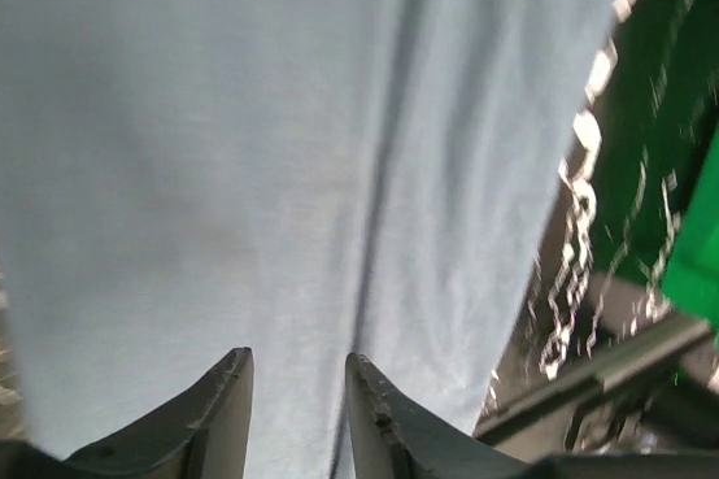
> What is the distance that the fingertips are from the slate blue-grey t-shirt located at (x=299, y=171) in centimeters?
7.3
